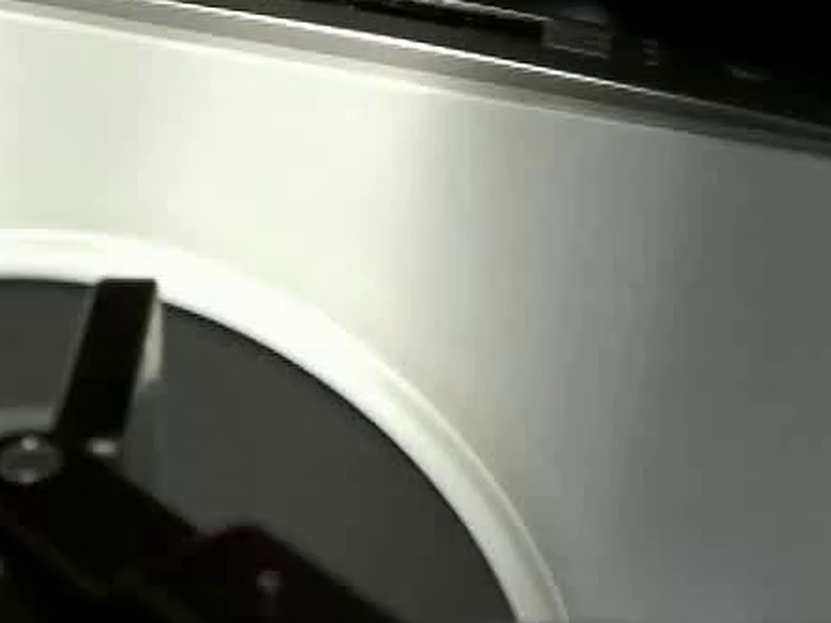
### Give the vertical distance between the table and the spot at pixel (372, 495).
1.7 cm.

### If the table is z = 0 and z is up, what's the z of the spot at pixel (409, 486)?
1.8 cm.

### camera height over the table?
53.0 cm.

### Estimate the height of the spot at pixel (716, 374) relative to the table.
0.0 cm.

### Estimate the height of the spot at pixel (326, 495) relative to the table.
1.7 cm.

